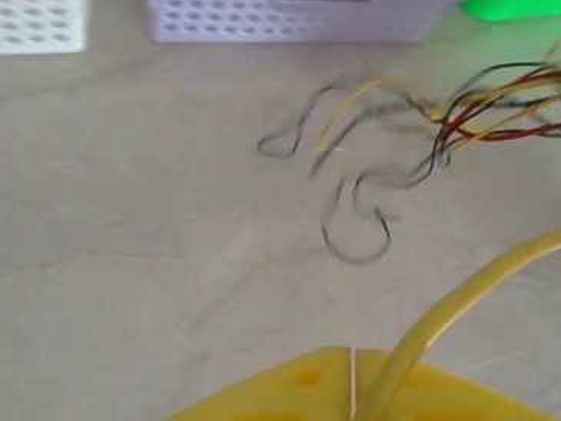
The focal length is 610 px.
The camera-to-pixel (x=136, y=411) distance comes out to 14.6 in.
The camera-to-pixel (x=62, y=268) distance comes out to 15.3 in.
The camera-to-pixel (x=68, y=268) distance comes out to 15.3 in.
